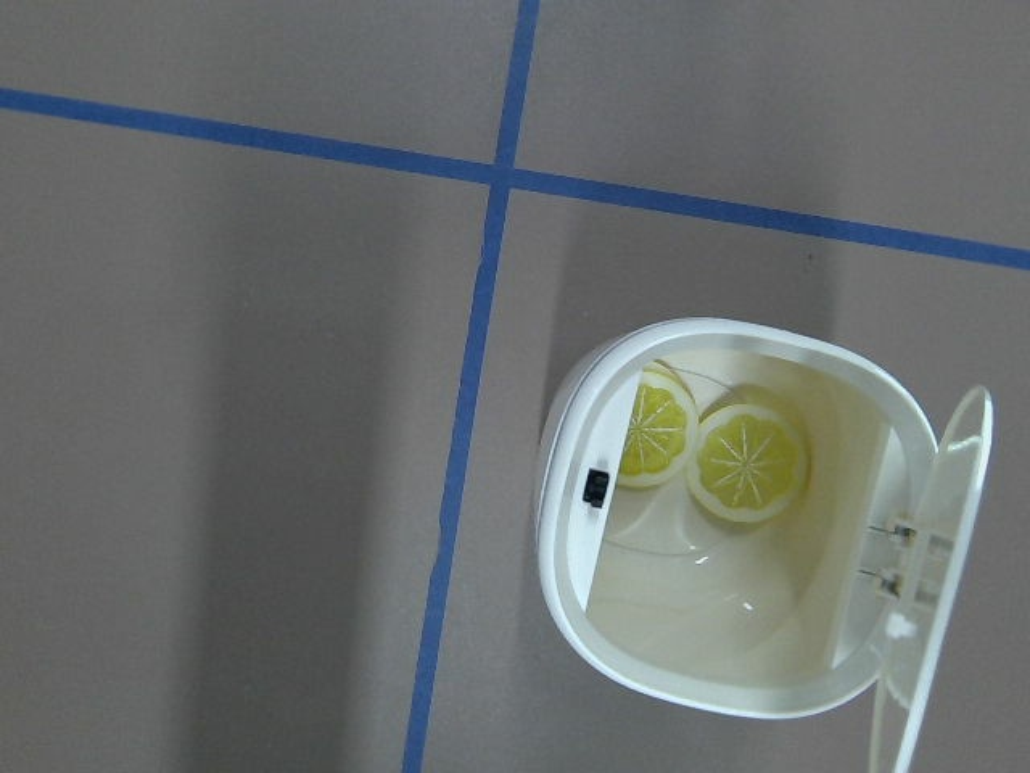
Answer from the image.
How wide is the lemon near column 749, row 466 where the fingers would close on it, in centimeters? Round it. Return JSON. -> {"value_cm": 5}
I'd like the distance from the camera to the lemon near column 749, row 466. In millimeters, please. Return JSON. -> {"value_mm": 371}
